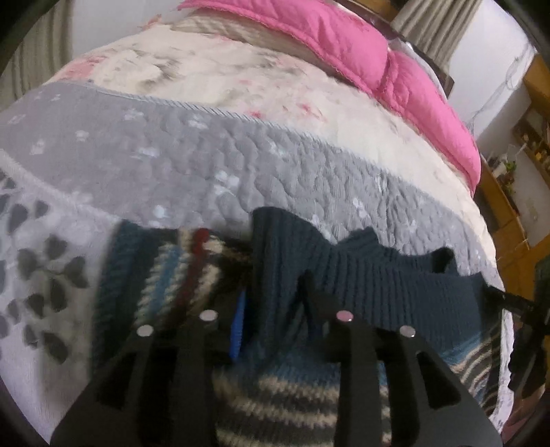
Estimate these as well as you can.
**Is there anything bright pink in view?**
Yes, there is a bright pink cushioned edge at the top.

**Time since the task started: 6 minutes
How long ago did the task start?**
The task started 6 minutes ago.

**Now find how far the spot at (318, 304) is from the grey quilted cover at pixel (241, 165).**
About 13.4 cm.

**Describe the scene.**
Dark striped fabric lies bunched up on a grey bedspread with a darker pattern on its left side. Behind it are pale floral fabric and a bright pink cushioned edge. Dark gripper parts are visible along the bottom and at the right edge.

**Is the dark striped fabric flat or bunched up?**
Bunched up.

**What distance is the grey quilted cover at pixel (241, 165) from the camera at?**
Close to 17.7 cm.

